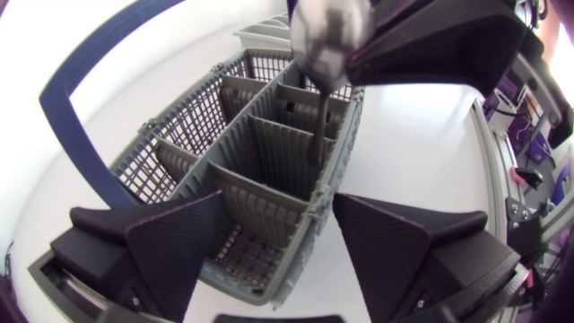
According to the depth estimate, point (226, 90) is 221 millimetres from the camera.
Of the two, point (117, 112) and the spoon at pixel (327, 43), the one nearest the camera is the spoon at pixel (327, 43).
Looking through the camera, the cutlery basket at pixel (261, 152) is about 189 millimetres away.
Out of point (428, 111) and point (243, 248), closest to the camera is point (243, 248).
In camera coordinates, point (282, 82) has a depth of 200 millimetres.
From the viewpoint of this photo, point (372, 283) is 66 millimetres away.
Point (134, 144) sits 143 millimetres from the camera.
